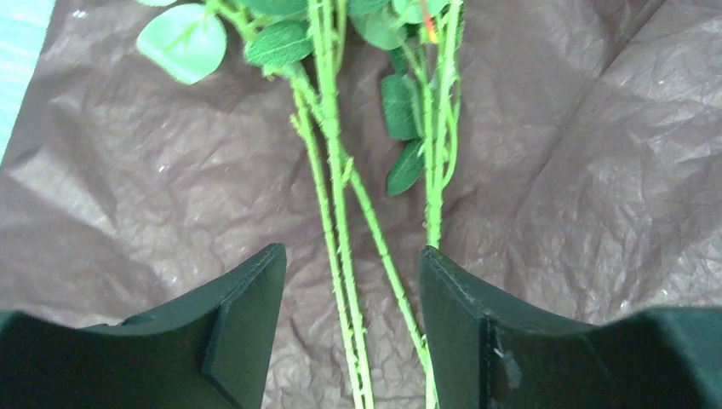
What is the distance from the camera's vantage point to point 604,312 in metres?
0.196

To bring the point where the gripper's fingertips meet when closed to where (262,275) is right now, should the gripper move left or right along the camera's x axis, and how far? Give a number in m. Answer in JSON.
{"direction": "left", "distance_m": 0.026}

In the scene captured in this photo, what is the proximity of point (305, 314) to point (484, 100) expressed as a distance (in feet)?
0.508

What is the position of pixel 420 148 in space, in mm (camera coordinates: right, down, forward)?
(31, -30, 182)

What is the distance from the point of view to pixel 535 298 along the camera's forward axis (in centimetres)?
20.2

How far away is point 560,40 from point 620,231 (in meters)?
0.102

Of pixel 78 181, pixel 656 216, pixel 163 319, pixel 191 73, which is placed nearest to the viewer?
pixel 163 319

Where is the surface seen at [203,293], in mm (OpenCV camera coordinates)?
(-39, 21, 93)

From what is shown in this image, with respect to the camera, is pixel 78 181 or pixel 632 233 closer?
pixel 632 233

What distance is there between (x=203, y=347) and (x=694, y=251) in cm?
22.4

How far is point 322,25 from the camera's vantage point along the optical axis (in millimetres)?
159

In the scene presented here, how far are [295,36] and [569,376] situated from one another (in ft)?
0.517

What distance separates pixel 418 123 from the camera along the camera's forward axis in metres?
0.173

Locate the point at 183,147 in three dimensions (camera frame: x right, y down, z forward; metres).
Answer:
(-0.095, -0.034, 0.201)

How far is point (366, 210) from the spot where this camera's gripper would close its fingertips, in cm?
5.0

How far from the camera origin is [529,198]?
19.5cm

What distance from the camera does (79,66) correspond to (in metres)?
0.195

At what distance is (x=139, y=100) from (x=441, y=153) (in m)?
0.162

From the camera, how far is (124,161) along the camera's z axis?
203mm

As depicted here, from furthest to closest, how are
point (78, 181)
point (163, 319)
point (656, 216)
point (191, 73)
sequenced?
point (78, 181), point (656, 216), point (191, 73), point (163, 319)

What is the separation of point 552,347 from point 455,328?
47mm

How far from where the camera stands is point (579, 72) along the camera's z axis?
0.595 feet

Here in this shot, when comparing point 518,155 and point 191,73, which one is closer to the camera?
point 191,73

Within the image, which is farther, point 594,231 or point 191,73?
point 594,231

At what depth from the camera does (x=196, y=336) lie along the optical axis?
0.068 metres

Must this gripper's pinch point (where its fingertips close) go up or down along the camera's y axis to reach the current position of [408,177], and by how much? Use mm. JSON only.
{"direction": "up", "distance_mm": 35}

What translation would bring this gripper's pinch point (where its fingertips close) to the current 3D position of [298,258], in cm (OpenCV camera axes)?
(-3.0, 1.0, 6.2)
